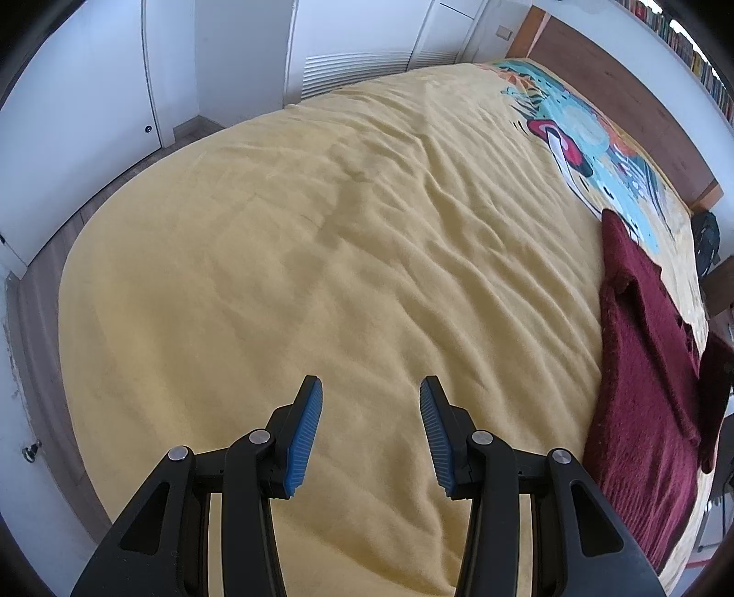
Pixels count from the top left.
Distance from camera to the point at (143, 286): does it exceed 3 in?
yes
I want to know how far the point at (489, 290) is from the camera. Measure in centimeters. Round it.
20 cm
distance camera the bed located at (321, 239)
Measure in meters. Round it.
0.20 m
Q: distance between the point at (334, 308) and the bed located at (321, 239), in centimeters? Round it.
6 cm
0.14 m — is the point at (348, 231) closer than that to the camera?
no
